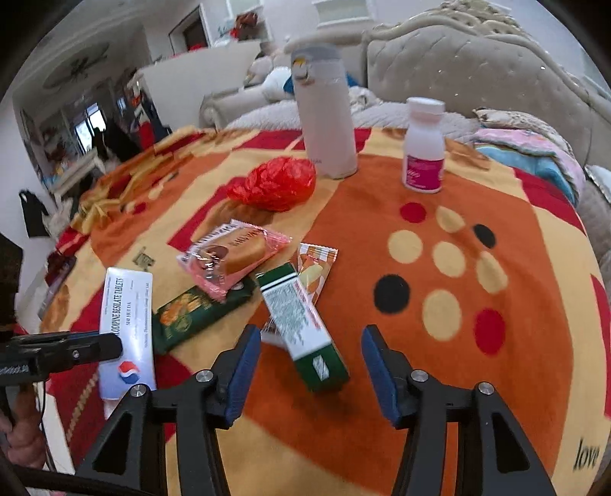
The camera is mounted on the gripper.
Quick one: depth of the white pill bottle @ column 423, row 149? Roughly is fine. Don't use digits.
Twenty centimetres.
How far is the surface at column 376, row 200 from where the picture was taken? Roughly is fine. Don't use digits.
Twenty-four centimetres.
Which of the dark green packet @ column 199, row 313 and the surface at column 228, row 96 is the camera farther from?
The surface at column 228, row 96.
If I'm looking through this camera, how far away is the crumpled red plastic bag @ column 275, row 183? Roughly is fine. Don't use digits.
Twenty-three centimetres.
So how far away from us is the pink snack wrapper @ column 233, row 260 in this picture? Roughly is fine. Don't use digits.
Seventeen centimetres.
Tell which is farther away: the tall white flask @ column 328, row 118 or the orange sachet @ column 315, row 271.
The tall white flask.
